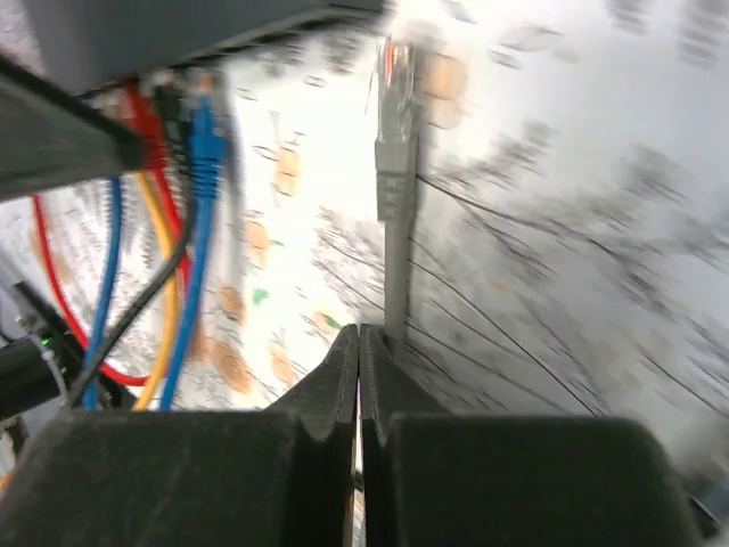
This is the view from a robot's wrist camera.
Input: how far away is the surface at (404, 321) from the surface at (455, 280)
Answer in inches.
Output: 1 inch
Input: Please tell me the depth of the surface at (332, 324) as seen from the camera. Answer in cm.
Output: 16 centimeters
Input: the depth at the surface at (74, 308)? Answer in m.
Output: 0.35 meters
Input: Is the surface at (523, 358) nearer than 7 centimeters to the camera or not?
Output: Nope
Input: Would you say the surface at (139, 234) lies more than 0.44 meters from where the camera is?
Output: Nope
